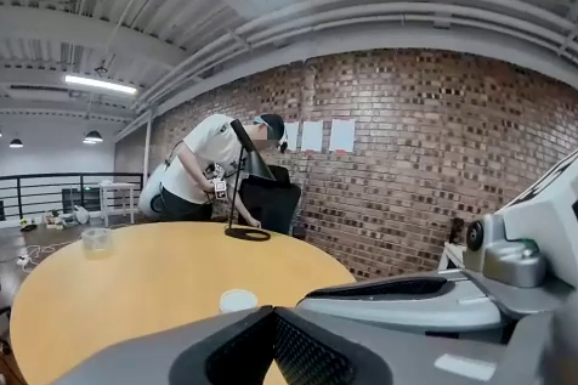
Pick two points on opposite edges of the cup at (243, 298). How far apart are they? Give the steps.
Actual span ≈ 5.6 cm
Edges: (220, 302), (256, 297)
Apparent span = √((256 − 220)² + (302 − 297)²) = 36 px
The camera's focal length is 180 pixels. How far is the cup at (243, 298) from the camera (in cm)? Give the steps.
Depth = focal length × actual span / apparent span = 180 × 5.6 / 36 = 28.0 cm
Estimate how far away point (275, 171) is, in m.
1.478
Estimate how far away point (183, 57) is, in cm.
222.0
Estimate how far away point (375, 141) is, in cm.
139.3
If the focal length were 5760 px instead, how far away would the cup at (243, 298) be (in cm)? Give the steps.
Depth = focal length × actual span / apparent span = 5760 × 5.6 / 36 = 896.0 cm
